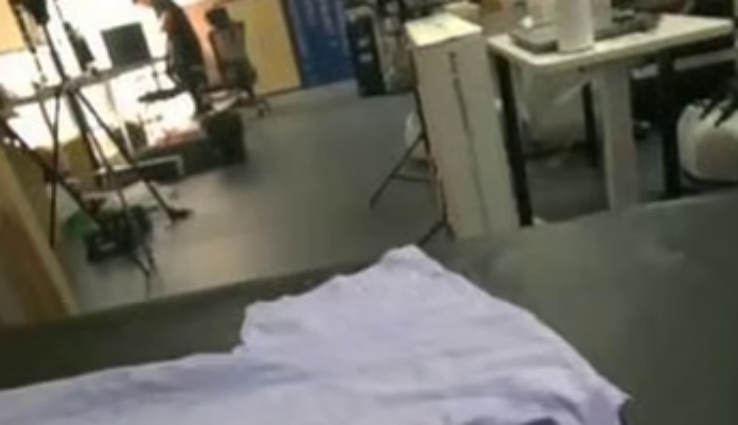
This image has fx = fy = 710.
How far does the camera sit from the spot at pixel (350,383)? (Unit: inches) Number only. 16.3
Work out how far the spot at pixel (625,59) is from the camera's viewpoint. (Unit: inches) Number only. 52.5
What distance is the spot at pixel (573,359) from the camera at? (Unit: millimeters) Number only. 376
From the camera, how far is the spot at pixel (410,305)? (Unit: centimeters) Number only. 49.3
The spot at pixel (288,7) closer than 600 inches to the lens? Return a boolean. true
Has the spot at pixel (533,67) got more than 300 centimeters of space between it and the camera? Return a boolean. false
